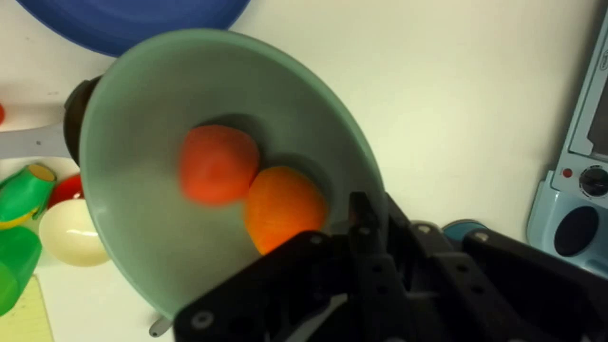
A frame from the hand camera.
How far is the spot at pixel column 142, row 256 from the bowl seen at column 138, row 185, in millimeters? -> 41 mm
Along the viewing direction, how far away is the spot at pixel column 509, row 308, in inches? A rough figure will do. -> 3 in
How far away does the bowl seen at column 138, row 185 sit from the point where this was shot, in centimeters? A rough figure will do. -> 20 cm
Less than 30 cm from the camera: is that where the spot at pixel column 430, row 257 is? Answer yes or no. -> Yes
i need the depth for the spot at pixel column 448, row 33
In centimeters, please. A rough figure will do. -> 44 cm
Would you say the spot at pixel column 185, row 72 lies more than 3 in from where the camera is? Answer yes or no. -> Yes
